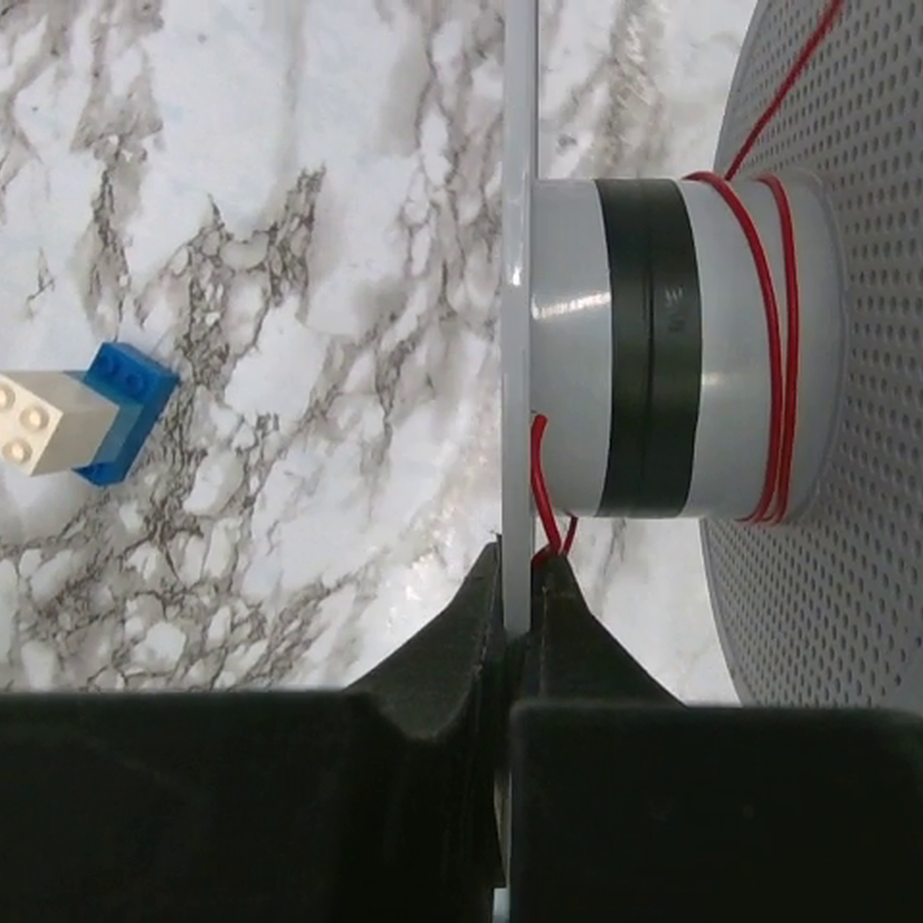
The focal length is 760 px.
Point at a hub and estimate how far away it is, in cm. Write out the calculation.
Location: (652, 347)
Endpoints: (687, 181), (687, 516)
Size in pixels = 516 - 181 = 335 px
True size ≈ 7.2 cm
Distance = focal length · true size / size in pixels = 760 · 7.2 / 335 = 16.3 cm
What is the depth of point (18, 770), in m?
0.032
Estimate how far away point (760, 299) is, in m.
0.150
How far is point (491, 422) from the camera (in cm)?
37.5
